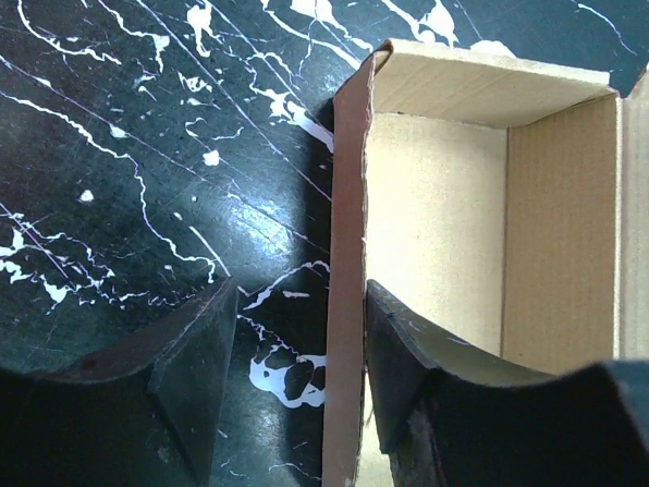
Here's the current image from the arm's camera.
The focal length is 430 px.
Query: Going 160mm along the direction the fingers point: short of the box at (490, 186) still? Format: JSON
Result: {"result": false}
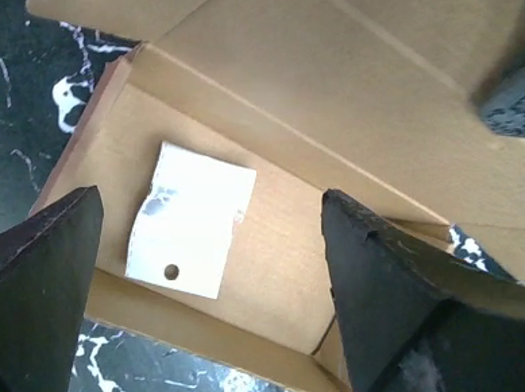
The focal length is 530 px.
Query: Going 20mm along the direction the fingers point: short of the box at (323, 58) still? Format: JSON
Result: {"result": true}
